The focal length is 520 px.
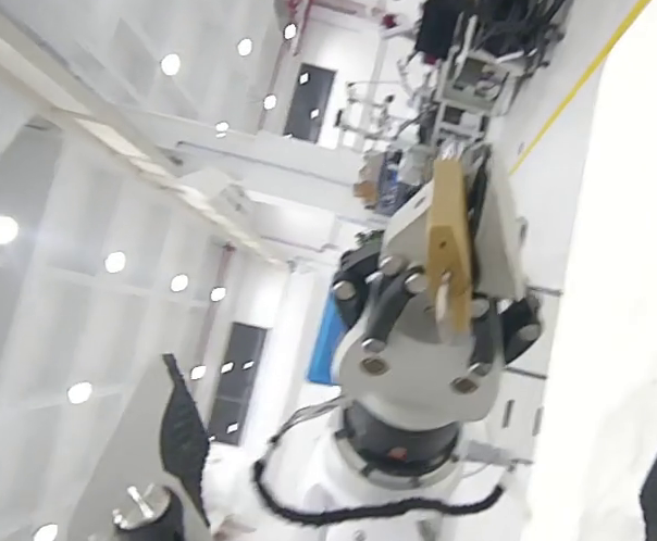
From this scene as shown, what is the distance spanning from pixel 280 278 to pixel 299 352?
0.94m

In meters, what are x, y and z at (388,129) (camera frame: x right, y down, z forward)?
(0.728, -1.609, 6.004)

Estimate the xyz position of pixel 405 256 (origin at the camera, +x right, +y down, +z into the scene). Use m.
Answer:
(0.029, -0.006, 0.187)

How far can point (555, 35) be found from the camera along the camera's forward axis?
432.3 cm

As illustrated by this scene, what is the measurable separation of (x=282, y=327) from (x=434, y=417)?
242.59 inches

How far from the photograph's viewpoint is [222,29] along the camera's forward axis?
597.0 cm

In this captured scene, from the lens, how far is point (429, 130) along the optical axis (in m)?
5.91

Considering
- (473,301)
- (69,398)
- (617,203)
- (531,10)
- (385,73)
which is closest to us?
(473,301)

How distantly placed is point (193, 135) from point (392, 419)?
5448mm

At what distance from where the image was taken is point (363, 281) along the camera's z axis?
207mm

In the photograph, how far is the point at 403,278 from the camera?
187mm

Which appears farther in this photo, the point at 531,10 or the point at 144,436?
the point at 531,10

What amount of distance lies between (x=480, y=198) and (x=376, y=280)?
56 millimetres

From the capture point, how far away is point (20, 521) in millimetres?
4406

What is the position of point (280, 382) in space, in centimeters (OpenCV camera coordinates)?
(-53.1, 130.9, 617.3)

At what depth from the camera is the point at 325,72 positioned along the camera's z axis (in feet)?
20.51

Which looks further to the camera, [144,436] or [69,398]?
[69,398]

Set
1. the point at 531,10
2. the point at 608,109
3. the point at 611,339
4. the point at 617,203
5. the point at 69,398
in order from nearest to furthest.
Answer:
the point at 611,339, the point at 617,203, the point at 608,109, the point at 531,10, the point at 69,398

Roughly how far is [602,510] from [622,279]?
18.1cm

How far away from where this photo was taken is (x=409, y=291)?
0.19m

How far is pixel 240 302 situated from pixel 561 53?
14.321ft

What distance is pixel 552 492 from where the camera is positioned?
43.4 centimetres

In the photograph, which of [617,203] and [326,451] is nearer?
[326,451]
